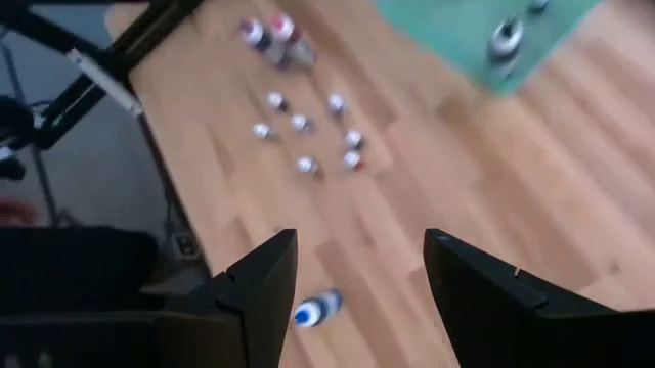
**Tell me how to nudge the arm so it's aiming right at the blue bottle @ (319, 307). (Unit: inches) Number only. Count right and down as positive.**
(-0.9, +8.9)

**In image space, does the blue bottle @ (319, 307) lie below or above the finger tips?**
below

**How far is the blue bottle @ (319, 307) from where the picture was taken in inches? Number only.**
15.9

